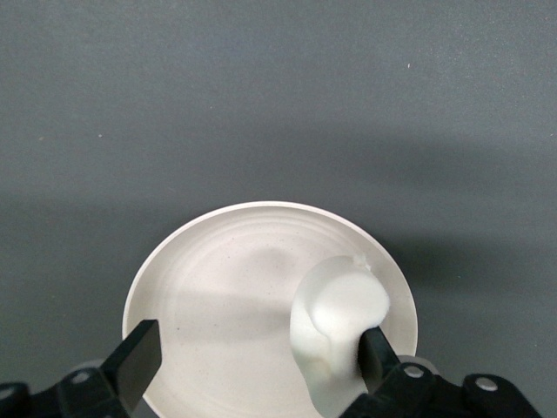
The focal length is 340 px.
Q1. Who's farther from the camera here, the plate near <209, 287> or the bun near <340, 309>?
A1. The plate is further.

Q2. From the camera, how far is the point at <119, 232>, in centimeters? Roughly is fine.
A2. Roughly 24cm from the viewpoint.

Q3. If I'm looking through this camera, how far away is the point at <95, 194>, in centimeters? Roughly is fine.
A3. That's 23cm.

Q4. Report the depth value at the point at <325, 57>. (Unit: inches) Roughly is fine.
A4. About 8in.

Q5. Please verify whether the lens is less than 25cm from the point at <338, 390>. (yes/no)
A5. Yes.

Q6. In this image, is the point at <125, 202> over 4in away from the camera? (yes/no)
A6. Yes.

